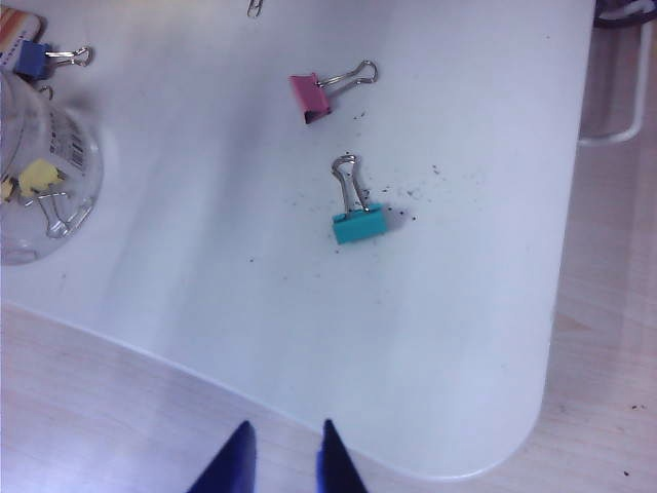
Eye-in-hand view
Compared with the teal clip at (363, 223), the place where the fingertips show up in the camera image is lower.
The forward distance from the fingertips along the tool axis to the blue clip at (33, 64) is 26 cm.
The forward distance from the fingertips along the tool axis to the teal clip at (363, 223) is 14 cm.
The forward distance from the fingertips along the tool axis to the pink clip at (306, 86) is 21 cm.
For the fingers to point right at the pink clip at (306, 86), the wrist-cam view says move up.
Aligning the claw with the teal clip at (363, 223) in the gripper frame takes 2 cm right and 3 cm down.
